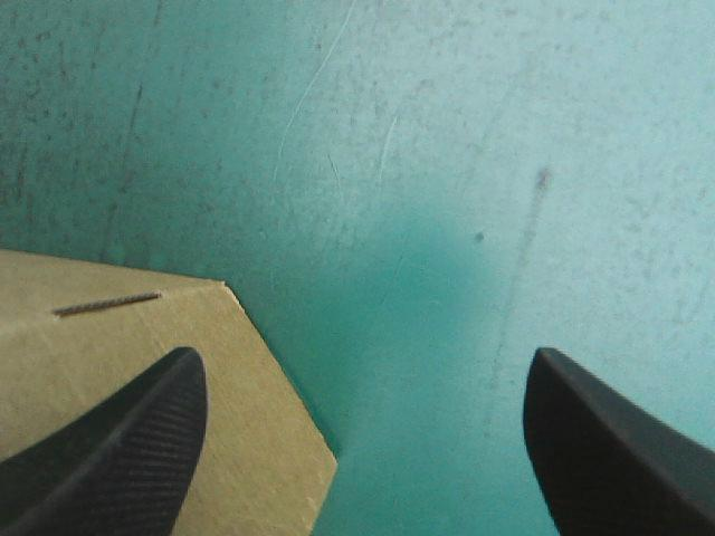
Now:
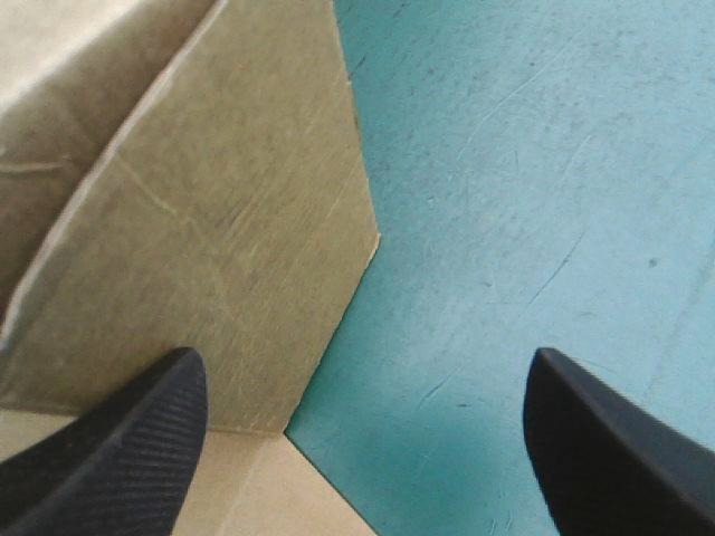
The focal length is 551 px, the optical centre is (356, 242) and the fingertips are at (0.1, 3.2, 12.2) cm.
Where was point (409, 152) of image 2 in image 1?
[224, 185]
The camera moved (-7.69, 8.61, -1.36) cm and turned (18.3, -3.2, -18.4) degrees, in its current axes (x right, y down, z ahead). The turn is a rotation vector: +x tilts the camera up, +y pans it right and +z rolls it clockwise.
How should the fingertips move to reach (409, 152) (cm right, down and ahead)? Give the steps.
Same point in image 1: (224, 185)
Lens distortion: small
Without the rotation = (224, 185) rotated by (-18.3, 3.2, 18.4) degrees = (251, 325)
Parallax in y = 325 − 152 = 173 px
Pixels from centre = 325 − 242 = 83 px
Depth = (focal length × move down − pixels from centre × move ahead) / parallax = (551 × 8.61 − 83 × (-1.36)) / 173 = (4744.11 − (-112.88)) / 173 = 4856.99 / 173 = 28.1 cm
Right of the camera = (x − centre x) × depth / focal length = (409 − 356) × 28.1 / 551 = 2.7 cm
Down from the camera = (y − centre y) × depth / focal length = (152 − 242) × 28.1 / 551 = -4.6 cm
Offset = (right, down, depth) − fingertips = (2.7, -4.6, 28.1) − (0.1, 3.2, 12.2) = (2.6, -7.8, 15.9) cm
Between the fingers? no
